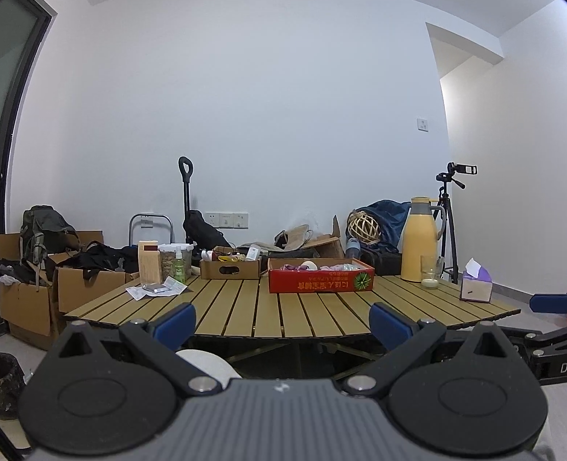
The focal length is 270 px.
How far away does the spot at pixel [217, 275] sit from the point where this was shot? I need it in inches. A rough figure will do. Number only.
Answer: 38
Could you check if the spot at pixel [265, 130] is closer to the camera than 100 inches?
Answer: Yes
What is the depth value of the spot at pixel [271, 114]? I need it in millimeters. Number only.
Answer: 1569
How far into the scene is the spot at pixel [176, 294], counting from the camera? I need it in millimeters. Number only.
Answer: 752
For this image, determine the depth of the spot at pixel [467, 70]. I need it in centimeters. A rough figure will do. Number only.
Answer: 226
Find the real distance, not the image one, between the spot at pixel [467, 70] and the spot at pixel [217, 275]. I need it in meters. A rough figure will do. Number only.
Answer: 3.46
